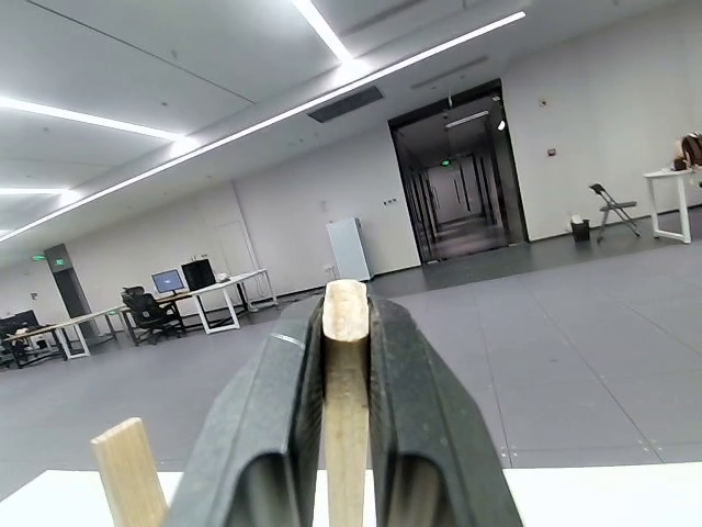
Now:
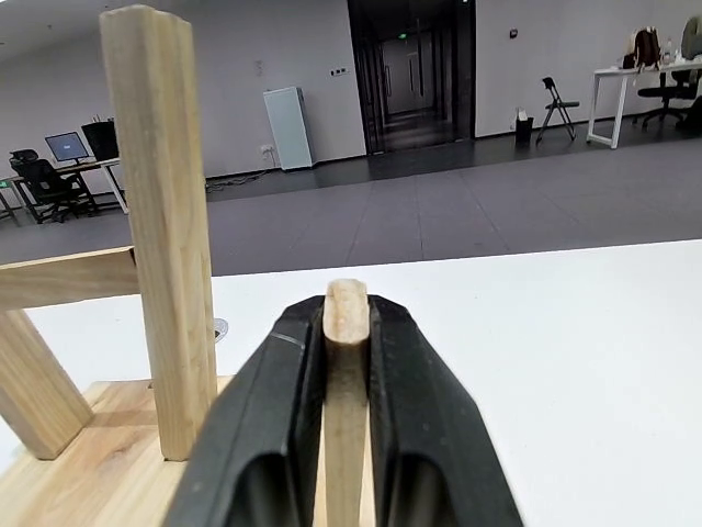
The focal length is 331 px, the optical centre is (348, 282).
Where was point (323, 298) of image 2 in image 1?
on the gripper
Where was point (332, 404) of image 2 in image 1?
moved
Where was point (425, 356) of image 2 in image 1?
on the gripper
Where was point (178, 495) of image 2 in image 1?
on the gripper
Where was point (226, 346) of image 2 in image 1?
out of view
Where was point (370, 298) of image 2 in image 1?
on the gripper
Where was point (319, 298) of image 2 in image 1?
on the gripper
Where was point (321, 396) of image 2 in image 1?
on the gripper
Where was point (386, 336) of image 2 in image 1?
on the gripper
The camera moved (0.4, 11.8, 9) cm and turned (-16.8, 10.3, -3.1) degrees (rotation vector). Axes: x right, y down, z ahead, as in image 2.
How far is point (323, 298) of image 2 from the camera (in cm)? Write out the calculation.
In image 1: it moves with the camera, so can't triangulate
Depth by eye ~ 9.5 cm
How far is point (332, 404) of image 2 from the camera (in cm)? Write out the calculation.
In image 1: it moved, so can't triangulate
Depth by eye ~ 8.8 cm
